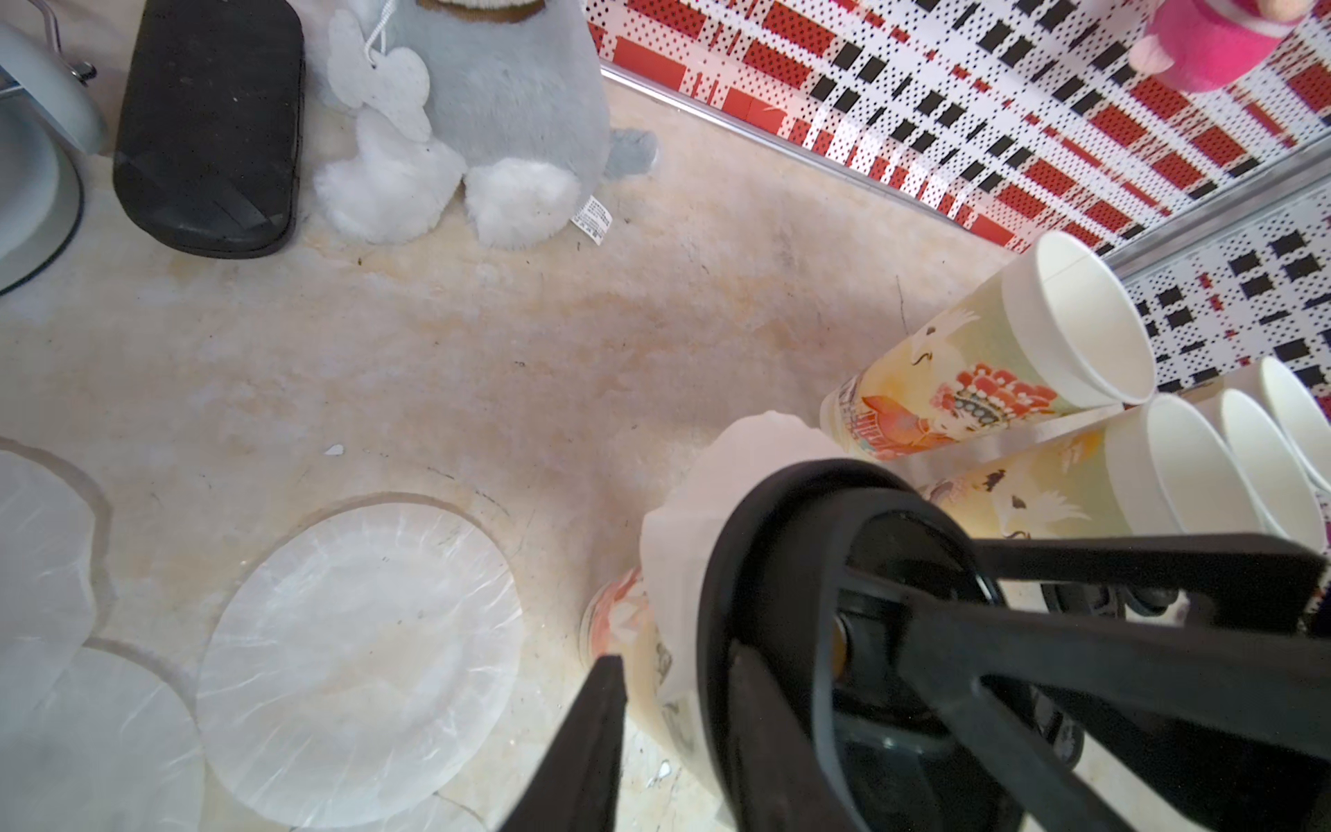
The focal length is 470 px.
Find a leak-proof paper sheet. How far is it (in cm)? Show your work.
Position in the image: (358, 674)
Endpoints: (256, 569), (464, 762)
Apparent size = √((464 - 256)² + (762 - 569)²) = 284 px
True size ≈ 11.9 cm
Depth = focal length · true size / apparent size = 470 · 11.9 / 284 = 19.7 cm
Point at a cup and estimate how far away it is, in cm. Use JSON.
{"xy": [1037, 351], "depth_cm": 21.9}
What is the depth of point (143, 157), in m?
0.204
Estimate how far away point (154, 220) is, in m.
0.205
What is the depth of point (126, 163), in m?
0.201
